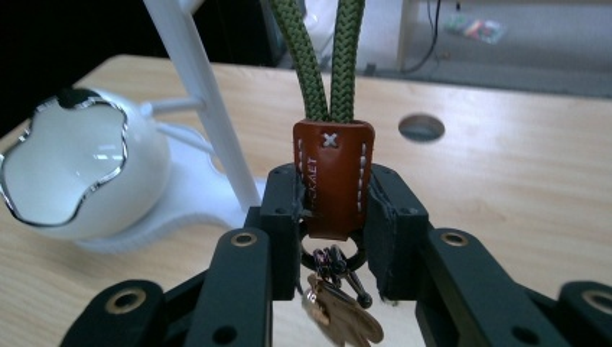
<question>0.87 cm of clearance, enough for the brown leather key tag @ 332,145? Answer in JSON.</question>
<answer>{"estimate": false}</answer>
